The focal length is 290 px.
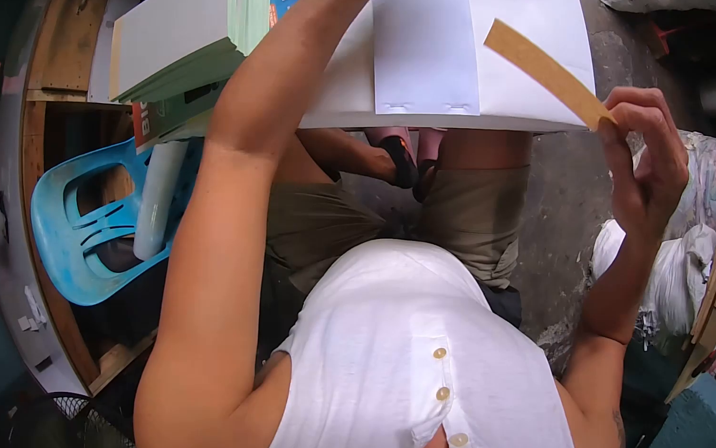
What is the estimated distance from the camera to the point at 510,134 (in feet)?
1.166

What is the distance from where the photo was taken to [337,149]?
58.6cm

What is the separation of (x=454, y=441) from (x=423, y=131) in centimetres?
69.7

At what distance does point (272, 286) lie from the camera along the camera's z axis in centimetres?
115.4

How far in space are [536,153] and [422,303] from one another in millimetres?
969

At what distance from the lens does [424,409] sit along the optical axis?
0.175 metres

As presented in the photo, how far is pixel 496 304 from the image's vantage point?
432 mm

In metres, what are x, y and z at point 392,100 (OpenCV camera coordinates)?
(0.033, -0.121, 0.268)

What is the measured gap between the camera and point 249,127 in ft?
0.657

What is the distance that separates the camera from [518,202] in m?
0.407

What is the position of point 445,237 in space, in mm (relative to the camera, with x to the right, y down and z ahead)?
(143, 23, 465)

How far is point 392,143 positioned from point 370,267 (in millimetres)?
393

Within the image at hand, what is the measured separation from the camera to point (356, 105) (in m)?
0.284

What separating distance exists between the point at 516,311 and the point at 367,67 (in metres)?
0.450

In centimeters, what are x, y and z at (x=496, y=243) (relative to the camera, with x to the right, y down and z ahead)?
(22.2, 3.4, 43.1)

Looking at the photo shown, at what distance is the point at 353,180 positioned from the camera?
3.479 ft
